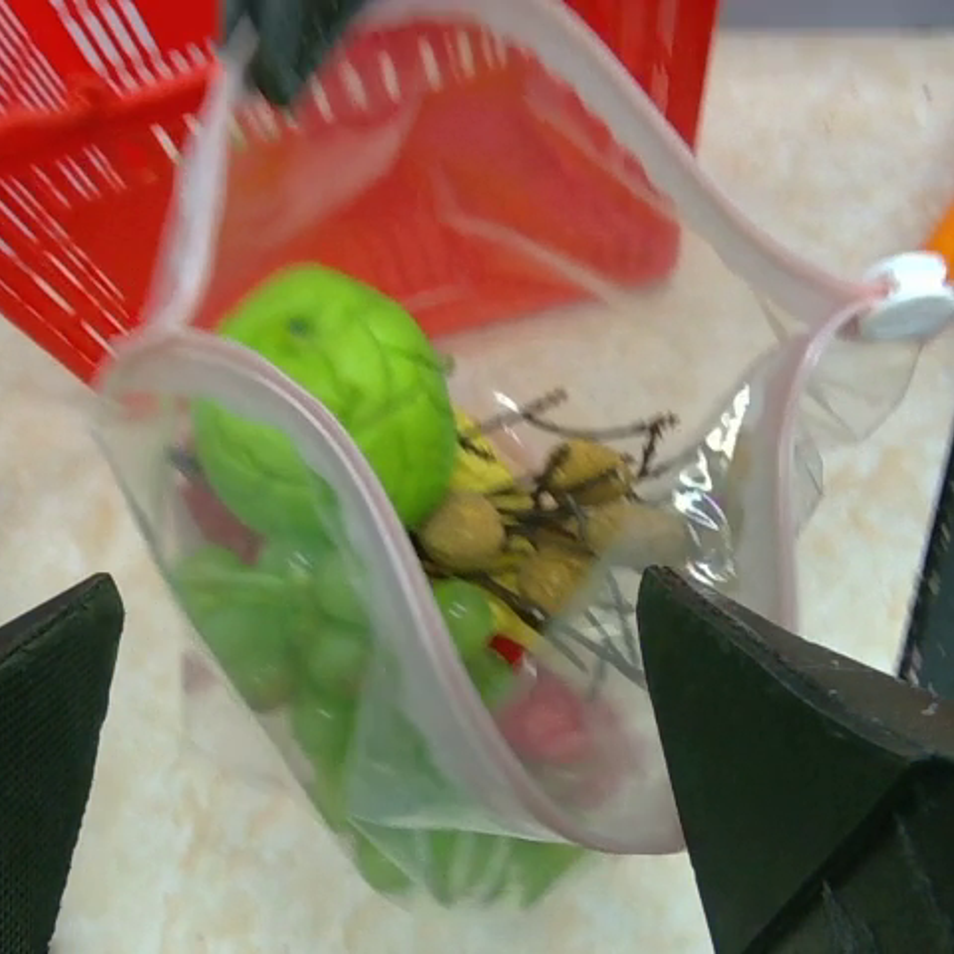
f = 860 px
Prompt: After img = np.fliplr(img), which side of the white slider located at (905, 295) is the green pear-like fruit located at (352, 368) on, right or left?
Response: Right.

Prompt: Viewed from the camera, which direction does the white slider located at (905, 295) move if it trades places with the green pear-like fruit located at (352, 368): left or right?
Response: Left.

